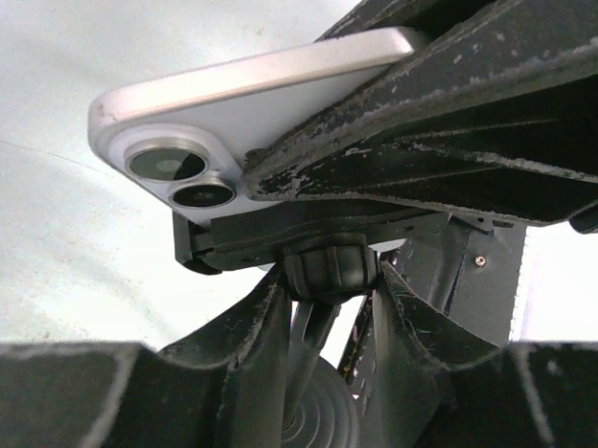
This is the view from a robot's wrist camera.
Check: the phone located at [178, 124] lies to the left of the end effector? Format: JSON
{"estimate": true}
